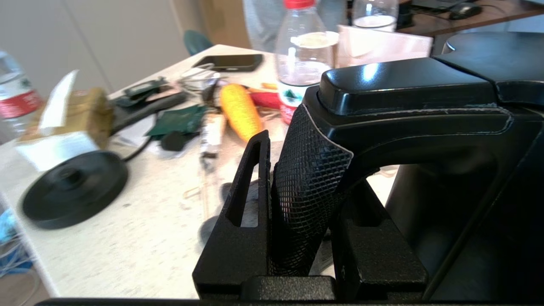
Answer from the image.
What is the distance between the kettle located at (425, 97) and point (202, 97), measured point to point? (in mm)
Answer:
Approximately 475 mm
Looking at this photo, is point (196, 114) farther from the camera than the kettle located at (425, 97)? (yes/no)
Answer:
Yes
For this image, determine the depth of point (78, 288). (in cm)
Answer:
Approximately 27.4 cm
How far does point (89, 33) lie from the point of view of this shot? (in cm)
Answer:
Approximately 140.1 cm
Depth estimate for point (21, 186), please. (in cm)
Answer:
Approximately 41.8 cm
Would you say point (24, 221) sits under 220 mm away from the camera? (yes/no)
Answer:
No
